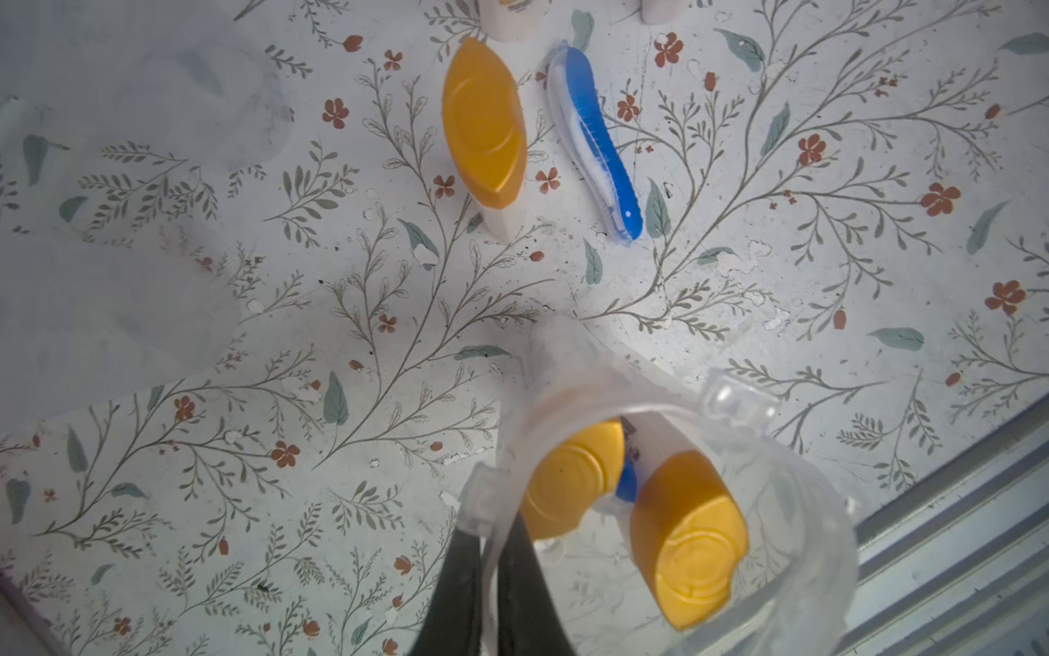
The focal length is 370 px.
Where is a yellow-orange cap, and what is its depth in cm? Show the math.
Pixel: (482, 112)
Edges: (444, 130), (523, 116)
Size in pixels = sqrt((523 - 444)^2 + (130 - 116)^2) = 80 px
True size ≈ 2.5 cm
Depth = focal length * true size / size in pixels = 370 * 2.5 / 80 = 11.6 cm
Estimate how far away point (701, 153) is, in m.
0.209
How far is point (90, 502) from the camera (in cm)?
26.5
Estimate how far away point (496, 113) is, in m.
0.112
